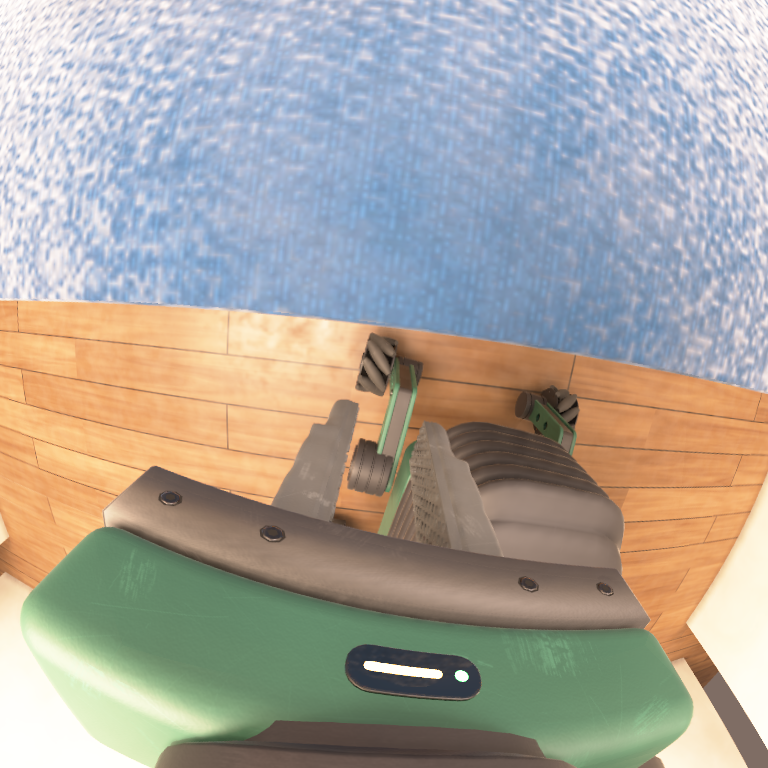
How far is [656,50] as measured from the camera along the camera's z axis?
0.232ft

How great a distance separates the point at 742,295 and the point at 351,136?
139 mm

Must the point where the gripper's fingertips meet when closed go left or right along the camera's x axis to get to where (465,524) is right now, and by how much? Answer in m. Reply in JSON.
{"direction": "right", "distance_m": 0.022}

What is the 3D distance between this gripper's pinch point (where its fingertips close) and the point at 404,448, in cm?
71.9

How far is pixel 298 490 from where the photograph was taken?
0.319 feet

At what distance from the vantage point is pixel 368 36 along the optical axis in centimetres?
7.6

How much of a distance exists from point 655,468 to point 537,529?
0.855 meters

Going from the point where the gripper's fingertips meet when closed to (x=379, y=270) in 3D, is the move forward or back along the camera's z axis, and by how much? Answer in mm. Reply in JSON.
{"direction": "back", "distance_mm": 89}

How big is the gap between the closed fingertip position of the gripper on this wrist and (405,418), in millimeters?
434

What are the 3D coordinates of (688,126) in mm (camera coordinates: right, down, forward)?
(100, -84, 78)

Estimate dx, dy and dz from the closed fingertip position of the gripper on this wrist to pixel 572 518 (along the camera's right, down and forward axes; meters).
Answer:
(0.191, 0.113, 0.161)

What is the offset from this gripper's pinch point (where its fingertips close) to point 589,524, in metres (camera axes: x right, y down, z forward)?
(0.214, 0.123, 0.163)

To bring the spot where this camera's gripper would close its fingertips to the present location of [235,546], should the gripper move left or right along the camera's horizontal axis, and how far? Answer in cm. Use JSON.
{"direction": "left", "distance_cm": 2.5}

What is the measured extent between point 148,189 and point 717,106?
0.192m

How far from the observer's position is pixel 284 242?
93 mm

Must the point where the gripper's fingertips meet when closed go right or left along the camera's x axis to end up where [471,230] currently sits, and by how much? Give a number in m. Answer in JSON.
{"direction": "right", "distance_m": 0.022}

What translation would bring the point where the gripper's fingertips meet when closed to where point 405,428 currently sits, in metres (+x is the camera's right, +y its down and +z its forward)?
(0.034, 0.047, 0.430)

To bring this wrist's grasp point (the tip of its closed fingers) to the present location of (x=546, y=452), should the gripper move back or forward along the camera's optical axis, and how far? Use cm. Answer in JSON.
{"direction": "forward", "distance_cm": 25.7}

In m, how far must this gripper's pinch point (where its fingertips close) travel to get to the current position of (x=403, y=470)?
0.433

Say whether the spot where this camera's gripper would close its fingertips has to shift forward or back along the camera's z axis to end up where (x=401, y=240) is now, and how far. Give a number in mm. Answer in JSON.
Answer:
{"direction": "back", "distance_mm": 91}
